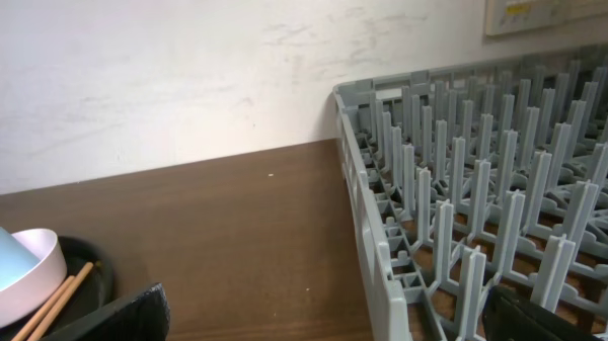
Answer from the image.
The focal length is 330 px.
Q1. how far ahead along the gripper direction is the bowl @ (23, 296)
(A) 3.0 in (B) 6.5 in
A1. (B)

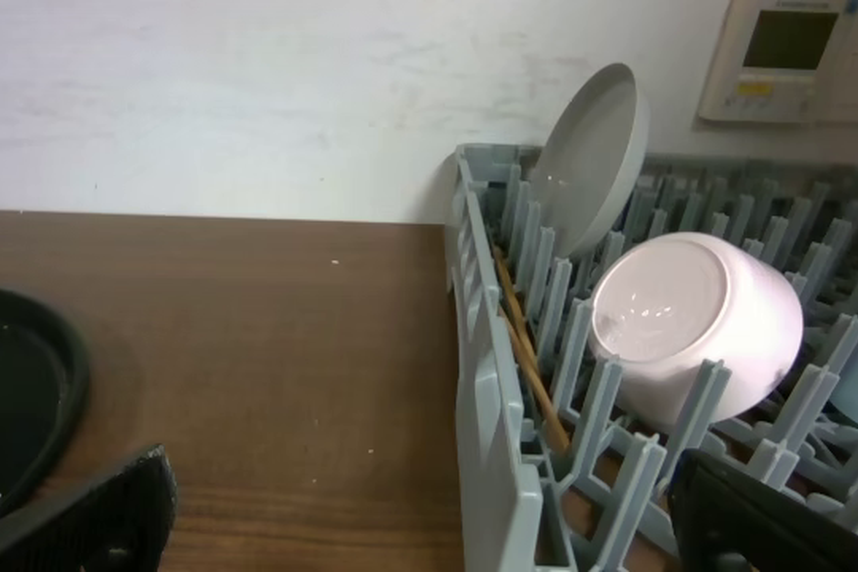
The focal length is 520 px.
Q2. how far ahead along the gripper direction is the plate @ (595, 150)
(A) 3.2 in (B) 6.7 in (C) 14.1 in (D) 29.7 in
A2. (C)

